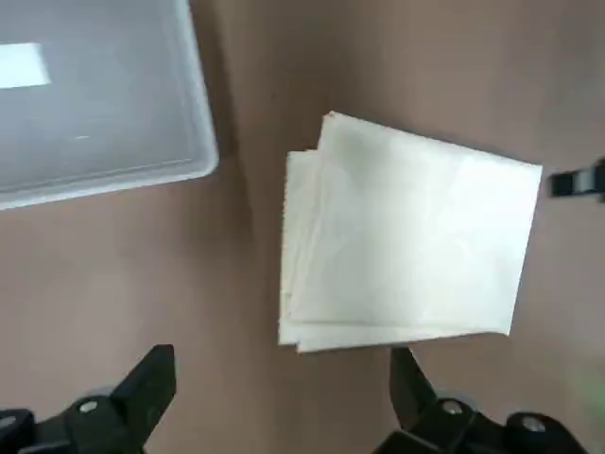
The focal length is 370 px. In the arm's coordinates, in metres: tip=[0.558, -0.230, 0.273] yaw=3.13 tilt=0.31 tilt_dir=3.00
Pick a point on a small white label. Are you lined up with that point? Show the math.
Small white label: pixel (22, 63)
Spot straight below the gripper: (227, 239)
Error right in the image ≈ -0.180 m
Error up in the image ≈ 0.176 m
Image right, in the arm's axes = (cos(yaw), sin(yaw)) = (cos(3.13), sin(3.13)) = (-1.000, 0.012)
Image up, in the arm's axes = (-sin(yaw), cos(yaw)) = (-0.012, -1.000)
Move = error right × image right + error up × image up = -0.180 × (-1.000, 0.012) + 0.176 × (-0.012, -1.000) = (0.178, -0.178) m
New position = tip + move = (0.558, -0.230) + (0.178, -0.178) = (0.736, -0.408) m
Length of the move = √(0.178² + (-0.178)²) = 0.252 m
Lined up (within 0.02 m)? 0.252 ≥ 0.02, so no
